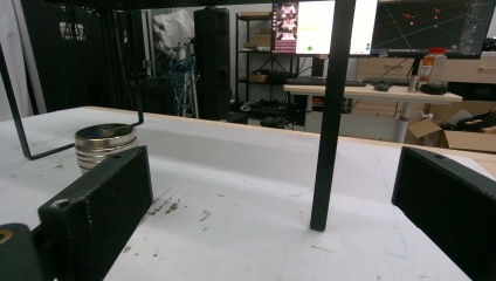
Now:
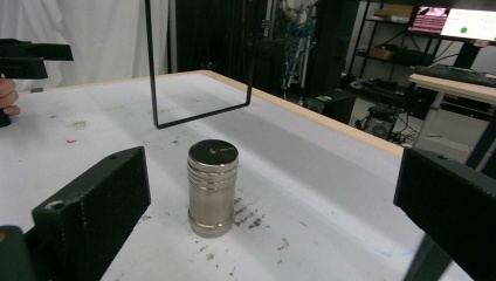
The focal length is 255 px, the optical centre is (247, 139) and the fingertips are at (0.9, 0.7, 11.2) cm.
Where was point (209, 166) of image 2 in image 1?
[103, 140]
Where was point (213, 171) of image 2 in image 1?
[109, 145]
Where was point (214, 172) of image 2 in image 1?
[110, 147]
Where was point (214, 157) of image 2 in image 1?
[108, 133]
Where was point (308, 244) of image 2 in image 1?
[229, 208]
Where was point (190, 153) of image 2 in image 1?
[77, 135]
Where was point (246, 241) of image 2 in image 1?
[165, 224]
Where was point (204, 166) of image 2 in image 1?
[96, 141]
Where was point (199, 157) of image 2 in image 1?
[89, 136]
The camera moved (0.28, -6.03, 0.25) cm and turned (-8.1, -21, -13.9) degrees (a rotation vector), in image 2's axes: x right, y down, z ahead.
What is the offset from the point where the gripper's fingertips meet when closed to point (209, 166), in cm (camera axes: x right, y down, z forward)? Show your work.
Match in image 1: (103, 140)
Lens distortion: small
With the camera's turn undone = (103, 140) rotated by (8.1, 21, 13.9) degrees = (215, 85)
Parallax in y = 85 - 166 = -81 px
Pixels from centre = 85 - 139 = -54 px
Depth = (focal length * move down - pixels from centre * move ahead) / parallax = (255 * (-6.03) - (-54) * 0.25) / (-81) = (-1537.65 - (-13.5)) / (-81) = -1524.15 / (-81) = 18.8 cm
Right of the camera = (x - centre x) * depth / focal length = (209 - 247) * 18.8 / 255 = -2.8 cm
Down from the camera = (y - centre y) * depth / focal length = (166 - 139) * 18.8 / 255 = 2.0 cm
Offset = (right, down, depth) - fingertips = (-2.8, 2.0, 18.8) - (0.9, 0.7, 11.2) = (-3.7, 1.3, 7.6) cm
If I closed now, would that point be between the fingertips? no
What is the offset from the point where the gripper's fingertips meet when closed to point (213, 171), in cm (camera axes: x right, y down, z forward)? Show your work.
Match in image 1: (109, 145)
Lens distortion: small
With the camera's turn undone = (109, 145) rotated by (8.1, 21, 13.9) degrees = (218, 91)
Parallax in y = 91 - 171 = -80 px
Pixels from centre = 91 - 139 = -48 px
Depth = (focal length * move down - pixels from centre * move ahead) / parallax = (255 * (-6.03) - (-48) * 0.25) / (-80) = (-1537.65 - (-12)) / (-80) = -1525.65 / (-80) = 19.1 cm
Right of the camera = (x - centre x) * depth / focal length = (213 - 247) * 19.1 / 255 = -2.5 cm
Down from the camera = (y - centre y) * depth / focal length = (171 - 139) * 19.1 / 255 = 2.4 cm
Offset = (right, down, depth) - fingertips = (-2.5, 2.4, 19.1) - (0.9, 0.7, 11.2) = (-3.4, 1.7, 7.9) cm
If I closed now, would that point be between the fingertips? no
